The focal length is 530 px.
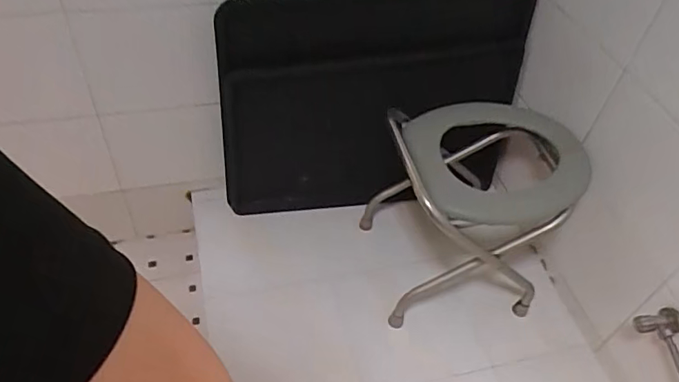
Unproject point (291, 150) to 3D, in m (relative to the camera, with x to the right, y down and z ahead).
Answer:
(-0.127, -0.107, 1.411)

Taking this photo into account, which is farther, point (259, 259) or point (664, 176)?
point (259, 259)

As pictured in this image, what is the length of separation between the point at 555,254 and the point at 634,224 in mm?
213

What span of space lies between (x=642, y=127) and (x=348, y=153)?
2.103 ft

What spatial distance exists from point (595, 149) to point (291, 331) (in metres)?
0.752

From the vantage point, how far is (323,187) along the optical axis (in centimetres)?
143.9

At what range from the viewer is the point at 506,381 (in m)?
1.155

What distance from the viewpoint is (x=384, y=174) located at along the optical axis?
128.9 cm

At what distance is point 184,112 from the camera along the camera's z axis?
1190 mm

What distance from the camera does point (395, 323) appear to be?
3.863 ft

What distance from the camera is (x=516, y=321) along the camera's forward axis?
4.044 feet

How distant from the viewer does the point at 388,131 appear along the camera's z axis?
3.819 ft

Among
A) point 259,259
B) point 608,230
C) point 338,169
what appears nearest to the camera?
point 608,230

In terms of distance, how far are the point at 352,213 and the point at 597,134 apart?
23.08 inches

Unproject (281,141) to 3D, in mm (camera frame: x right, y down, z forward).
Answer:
(-152, -132, 1404)

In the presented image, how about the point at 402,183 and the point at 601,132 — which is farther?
the point at 402,183

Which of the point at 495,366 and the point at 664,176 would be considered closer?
the point at 664,176

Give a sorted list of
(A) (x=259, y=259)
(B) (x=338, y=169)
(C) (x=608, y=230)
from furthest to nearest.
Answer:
(B) (x=338, y=169)
(A) (x=259, y=259)
(C) (x=608, y=230)

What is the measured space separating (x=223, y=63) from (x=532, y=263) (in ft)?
2.888

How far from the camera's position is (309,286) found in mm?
1245

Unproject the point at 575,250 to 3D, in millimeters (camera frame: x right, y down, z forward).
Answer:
(526, 133, 1191)

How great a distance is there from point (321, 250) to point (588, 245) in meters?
0.603

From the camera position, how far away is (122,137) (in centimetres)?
125.2
